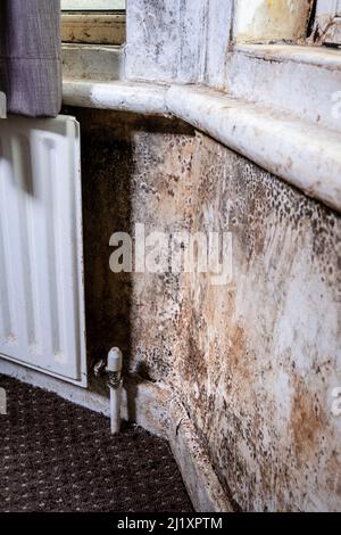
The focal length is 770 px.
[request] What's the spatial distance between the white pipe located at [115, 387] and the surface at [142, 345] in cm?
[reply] 10 centimeters
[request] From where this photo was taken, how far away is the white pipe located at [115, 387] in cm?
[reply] 148 centimeters
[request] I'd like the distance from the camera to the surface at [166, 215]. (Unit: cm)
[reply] 138 centimeters
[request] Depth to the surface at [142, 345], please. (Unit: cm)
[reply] 151 centimeters
